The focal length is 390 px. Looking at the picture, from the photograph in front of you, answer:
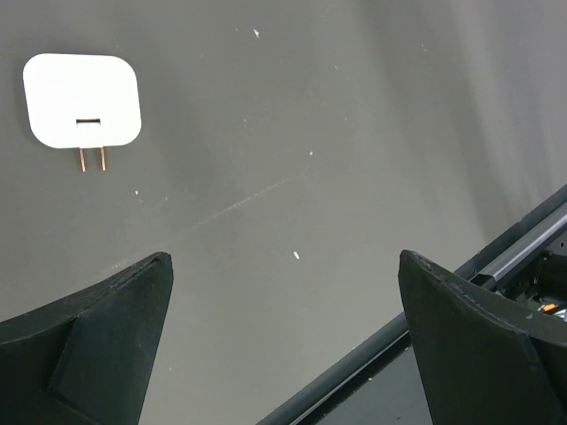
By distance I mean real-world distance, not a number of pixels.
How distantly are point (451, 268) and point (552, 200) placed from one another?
0.21 metres

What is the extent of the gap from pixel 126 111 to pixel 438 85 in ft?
1.02

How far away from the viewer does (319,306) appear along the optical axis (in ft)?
1.19

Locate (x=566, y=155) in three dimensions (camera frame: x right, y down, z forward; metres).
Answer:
(0.383, -0.077, 0.526)

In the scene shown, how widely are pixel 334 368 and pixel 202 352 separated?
0.447 feet

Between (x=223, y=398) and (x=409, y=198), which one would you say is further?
(x=409, y=198)

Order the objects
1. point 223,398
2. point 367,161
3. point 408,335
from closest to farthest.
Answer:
point 223,398
point 367,161
point 408,335

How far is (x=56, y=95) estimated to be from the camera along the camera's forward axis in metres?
0.24

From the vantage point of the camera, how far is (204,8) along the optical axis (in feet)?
0.95

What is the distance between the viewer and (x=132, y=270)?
12.3 centimetres

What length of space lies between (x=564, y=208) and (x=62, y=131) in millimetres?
605

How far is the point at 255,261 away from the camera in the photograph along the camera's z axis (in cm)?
32.8

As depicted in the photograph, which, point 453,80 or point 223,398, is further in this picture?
point 453,80

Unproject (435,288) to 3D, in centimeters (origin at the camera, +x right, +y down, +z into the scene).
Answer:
(4.3, 2.1, 11.1)

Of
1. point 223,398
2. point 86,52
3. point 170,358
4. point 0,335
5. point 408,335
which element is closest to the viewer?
point 0,335

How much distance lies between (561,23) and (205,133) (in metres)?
0.49

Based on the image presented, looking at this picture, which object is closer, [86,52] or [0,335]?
[0,335]

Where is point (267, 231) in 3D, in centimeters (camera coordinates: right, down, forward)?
(-1.3, 1.6, 33.0)

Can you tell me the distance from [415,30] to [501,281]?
12.10 inches

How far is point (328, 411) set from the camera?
0.38 metres

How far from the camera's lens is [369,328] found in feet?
1.29

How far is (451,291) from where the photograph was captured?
10.1 centimetres

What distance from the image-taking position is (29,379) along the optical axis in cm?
6.9
